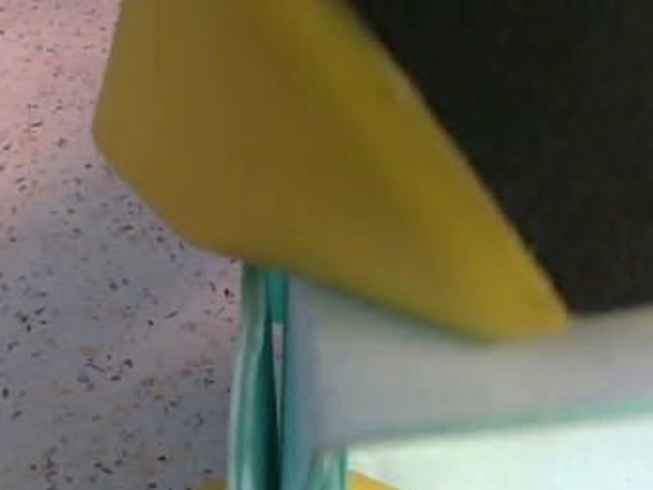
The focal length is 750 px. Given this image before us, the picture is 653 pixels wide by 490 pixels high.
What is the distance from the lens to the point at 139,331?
0.578ft

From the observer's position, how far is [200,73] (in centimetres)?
4.5

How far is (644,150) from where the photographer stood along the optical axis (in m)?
0.040

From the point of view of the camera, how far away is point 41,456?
0.502 feet

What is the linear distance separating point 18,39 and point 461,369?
24.0 cm

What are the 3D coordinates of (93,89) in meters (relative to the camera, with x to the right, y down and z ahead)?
(-0.074, -0.050, 0.233)

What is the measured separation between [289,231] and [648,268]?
0.022m

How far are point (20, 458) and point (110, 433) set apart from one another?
0.062ft

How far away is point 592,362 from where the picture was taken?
49 millimetres

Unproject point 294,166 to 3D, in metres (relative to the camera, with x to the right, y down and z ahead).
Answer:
(-0.002, -0.005, 0.046)

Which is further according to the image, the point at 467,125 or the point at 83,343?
the point at 83,343

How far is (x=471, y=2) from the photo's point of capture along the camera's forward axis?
3.7cm

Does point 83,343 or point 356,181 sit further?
point 83,343

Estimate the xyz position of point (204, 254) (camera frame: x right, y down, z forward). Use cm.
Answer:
(-3.2, 0.2, 19.4)

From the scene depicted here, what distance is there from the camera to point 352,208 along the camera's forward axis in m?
0.046

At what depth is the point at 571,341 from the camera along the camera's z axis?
4.9cm

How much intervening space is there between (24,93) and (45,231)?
0.060 metres

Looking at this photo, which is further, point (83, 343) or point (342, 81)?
point (83, 343)

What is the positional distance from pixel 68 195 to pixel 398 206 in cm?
17.6

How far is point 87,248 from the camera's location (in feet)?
0.625

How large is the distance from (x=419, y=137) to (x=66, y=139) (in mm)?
196
